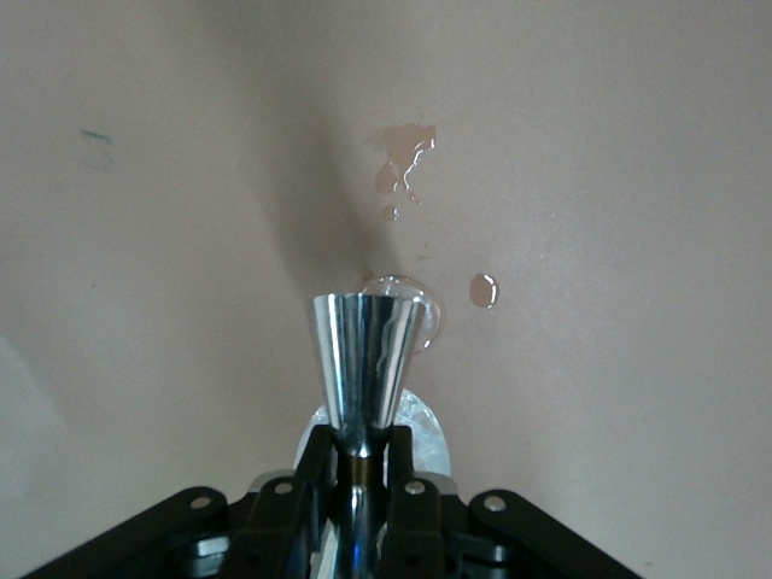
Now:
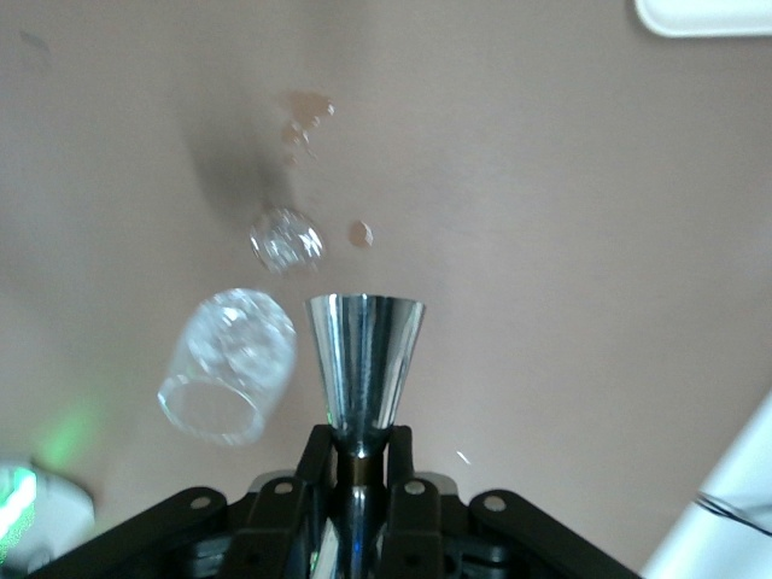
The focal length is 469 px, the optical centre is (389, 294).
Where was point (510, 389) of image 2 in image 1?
[701, 461]
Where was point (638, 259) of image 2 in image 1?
out of view
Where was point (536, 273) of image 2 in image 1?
[723, 300]
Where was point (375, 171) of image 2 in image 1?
[497, 207]
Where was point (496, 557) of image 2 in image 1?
on the gripper
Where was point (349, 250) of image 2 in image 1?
[471, 312]
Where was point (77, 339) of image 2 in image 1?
[160, 469]
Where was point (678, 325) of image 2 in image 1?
out of view
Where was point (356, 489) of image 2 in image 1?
moved
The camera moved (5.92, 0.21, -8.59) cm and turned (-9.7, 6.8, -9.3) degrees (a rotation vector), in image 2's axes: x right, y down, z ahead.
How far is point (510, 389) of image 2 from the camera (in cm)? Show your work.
Match in image 1: (701, 461)
Lens distortion: small
With the camera's turn undone = (701, 461) rotated by (9.7, -6.8, 9.3) degrees = (593, 407)
Parallax in x = 593 - 510 = 83 px
Pixels from centre = 593 - 389 = 204 px
Depth = (focal length · move right - pixels from centre · move ahead) / parallax = (469 · 5.92 - 204 · (-8.59)) / 83 = (2776.48 - (-1752.36)) / 83 = 4528.84 / 83 = 54.6 cm
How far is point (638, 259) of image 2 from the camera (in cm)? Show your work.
Match in image 1: out of view, so can't triangulate
Depth by eye ≈ 42.3 cm
